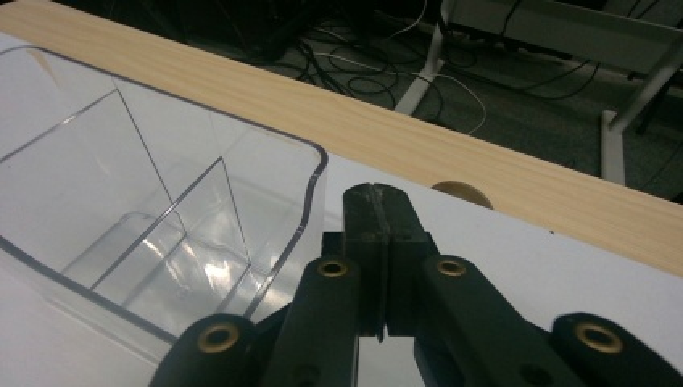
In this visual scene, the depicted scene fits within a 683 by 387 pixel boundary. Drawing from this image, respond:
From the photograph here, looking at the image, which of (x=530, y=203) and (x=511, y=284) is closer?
(x=511, y=284)

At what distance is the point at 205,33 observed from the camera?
1391 mm

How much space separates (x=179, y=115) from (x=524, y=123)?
4.865 ft

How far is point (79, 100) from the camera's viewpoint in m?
0.140

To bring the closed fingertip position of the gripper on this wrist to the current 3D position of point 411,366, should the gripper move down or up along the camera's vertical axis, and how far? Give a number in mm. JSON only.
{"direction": "down", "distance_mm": 72}

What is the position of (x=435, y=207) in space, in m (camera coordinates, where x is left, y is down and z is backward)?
(-0.059, 0.009, -0.219)

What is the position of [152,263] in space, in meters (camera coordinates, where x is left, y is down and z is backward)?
(0.097, 0.036, -0.179)

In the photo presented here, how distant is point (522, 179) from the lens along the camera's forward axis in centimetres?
27.3

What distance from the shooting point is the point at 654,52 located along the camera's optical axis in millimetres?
1150

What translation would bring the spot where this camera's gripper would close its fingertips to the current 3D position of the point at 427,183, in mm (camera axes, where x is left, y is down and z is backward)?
(-57, -14, -154)

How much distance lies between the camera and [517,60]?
1.686 meters

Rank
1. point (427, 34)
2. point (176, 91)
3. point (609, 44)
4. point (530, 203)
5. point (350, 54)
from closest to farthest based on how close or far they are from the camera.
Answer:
1. point (530, 203)
2. point (176, 91)
3. point (609, 44)
4. point (350, 54)
5. point (427, 34)

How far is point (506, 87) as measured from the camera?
153.0cm

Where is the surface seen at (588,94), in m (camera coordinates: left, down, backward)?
(-1.097, -0.436, -1.538)

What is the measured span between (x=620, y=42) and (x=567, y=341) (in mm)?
1530

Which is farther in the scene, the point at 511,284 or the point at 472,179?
the point at 472,179

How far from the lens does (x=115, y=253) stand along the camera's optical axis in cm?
18.2

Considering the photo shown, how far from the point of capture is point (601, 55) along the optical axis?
48.03 inches

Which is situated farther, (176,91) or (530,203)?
(176,91)

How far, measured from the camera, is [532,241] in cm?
20.7

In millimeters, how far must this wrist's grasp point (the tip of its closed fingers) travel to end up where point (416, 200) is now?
116

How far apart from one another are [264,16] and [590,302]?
5.089 ft

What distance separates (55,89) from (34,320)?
0.348ft

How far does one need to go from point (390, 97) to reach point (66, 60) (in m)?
1.363

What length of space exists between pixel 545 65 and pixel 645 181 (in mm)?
746

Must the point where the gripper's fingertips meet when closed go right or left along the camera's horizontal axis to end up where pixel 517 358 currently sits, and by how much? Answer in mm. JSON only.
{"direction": "right", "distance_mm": 16}

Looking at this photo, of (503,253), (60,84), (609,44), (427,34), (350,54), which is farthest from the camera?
(427,34)
